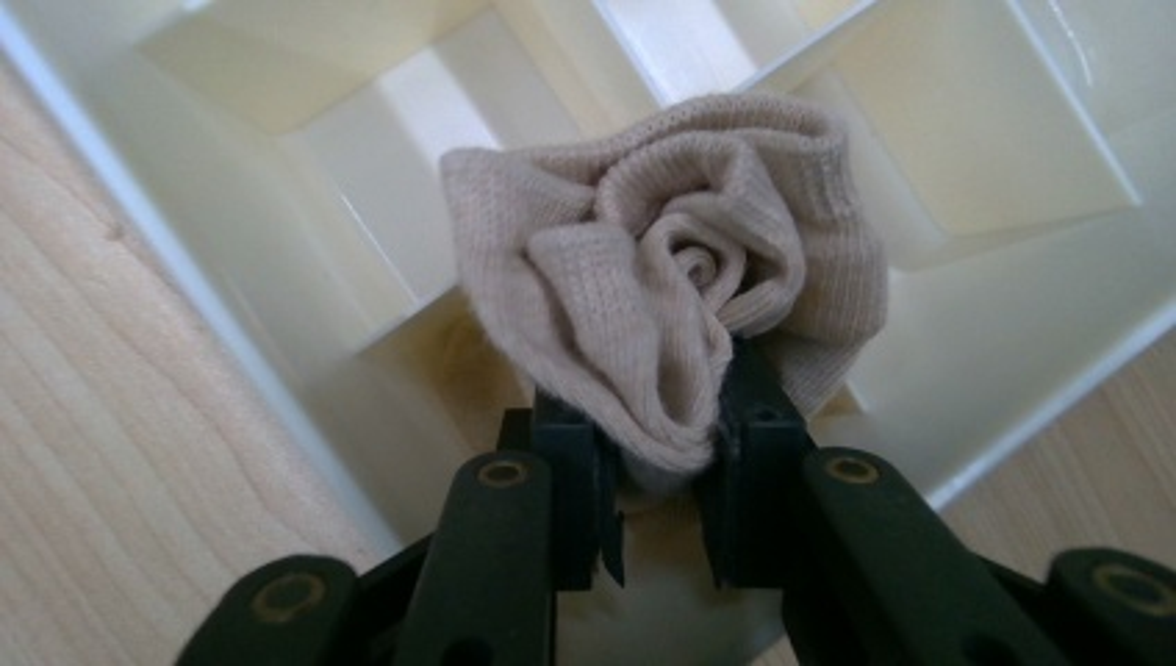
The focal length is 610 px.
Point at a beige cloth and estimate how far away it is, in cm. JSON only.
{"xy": [625, 201], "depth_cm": 8.2}
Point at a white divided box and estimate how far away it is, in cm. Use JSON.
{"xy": [262, 117], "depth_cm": 12.6}
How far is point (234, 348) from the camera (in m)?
0.065
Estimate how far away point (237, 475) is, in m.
0.139
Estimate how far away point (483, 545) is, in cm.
5.9
